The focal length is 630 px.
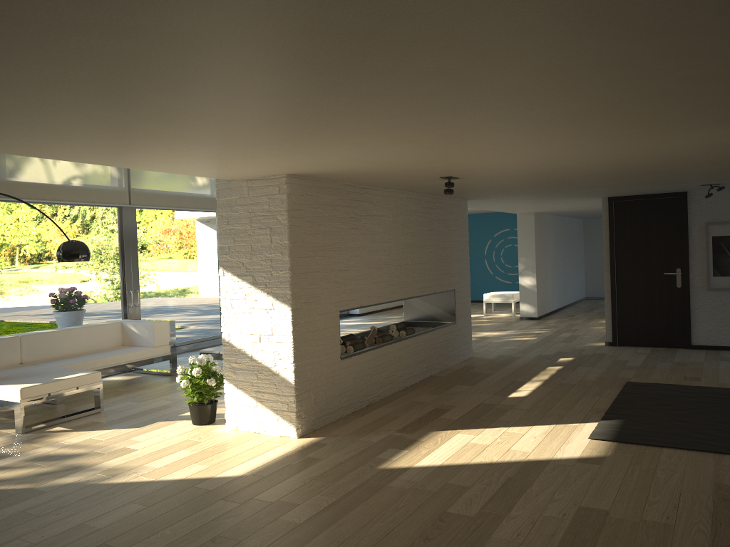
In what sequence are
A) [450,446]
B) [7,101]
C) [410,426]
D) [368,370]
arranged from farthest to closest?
[368,370], [410,426], [450,446], [7,101]

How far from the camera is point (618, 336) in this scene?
8265 millimetres

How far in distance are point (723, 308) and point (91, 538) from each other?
24.0ft

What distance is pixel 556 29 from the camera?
5.71 ft

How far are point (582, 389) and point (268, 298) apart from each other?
3.13 meters

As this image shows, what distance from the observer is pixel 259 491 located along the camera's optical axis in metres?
3.65

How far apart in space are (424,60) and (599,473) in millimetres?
2833

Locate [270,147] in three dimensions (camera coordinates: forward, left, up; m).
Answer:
(3.48, 0.52, 0.65)

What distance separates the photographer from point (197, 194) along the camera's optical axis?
940cm

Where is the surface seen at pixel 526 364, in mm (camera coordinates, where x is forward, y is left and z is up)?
(7251, -1852, -1136)

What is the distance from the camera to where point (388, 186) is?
19.2 feet

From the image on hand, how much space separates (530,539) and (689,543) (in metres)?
0.69

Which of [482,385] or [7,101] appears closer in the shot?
[7,101]

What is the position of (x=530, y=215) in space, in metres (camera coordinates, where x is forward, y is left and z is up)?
(11.46, -2.99, 0.91)

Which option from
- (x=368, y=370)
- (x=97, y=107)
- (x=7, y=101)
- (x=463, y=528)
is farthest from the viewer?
(x=368, y=370)

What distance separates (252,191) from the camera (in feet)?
15.7

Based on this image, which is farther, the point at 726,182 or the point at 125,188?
the point at 125,188

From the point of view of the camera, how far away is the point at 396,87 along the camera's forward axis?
7.52ft

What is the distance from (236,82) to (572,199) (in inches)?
280

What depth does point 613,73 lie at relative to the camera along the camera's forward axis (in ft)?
7.25

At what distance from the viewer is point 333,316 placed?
5137mm

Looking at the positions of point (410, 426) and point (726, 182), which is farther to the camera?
point (726, 182)

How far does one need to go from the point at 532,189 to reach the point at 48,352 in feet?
17.5
